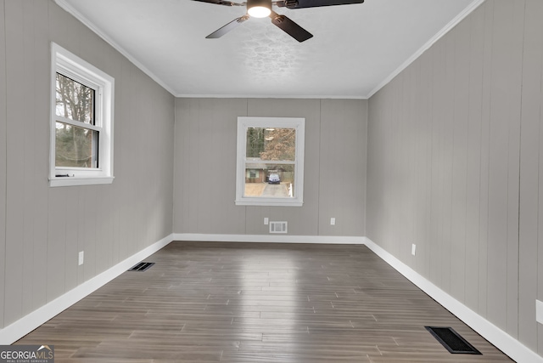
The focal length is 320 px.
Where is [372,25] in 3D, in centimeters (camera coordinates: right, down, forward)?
(93, -144, 299)

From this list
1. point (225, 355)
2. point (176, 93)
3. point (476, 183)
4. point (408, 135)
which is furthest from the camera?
point (176, 93)

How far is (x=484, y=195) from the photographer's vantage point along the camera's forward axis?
2.41 metres

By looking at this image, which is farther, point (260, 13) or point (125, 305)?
point (125, 305)

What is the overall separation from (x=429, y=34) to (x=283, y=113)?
2.85 m

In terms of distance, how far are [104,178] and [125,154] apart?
1.93 ft

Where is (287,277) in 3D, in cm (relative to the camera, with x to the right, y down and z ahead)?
(18, 110, 370)

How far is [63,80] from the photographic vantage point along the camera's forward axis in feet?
9.40

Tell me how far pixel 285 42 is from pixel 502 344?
10.3ft

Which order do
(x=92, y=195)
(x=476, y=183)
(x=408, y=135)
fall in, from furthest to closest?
(x=408, y=135) > (x=92, y=195) > (x=476, y=183)

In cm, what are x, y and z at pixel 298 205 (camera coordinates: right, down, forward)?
(47, 41, 562)

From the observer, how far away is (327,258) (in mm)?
4641

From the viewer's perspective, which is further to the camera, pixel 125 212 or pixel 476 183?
pixel 125 212

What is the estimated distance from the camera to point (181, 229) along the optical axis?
5.66m

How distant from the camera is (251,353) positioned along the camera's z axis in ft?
6.89

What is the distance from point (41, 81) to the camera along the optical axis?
95.1 inches

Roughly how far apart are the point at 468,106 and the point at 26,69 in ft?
11.0

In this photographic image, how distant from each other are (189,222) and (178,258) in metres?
1.23

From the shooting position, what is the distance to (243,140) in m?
5.65

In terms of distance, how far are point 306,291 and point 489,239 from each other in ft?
5.52

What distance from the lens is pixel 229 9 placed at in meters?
2.75

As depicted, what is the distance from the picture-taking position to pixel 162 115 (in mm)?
5023

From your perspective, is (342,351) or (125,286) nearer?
(342,351)
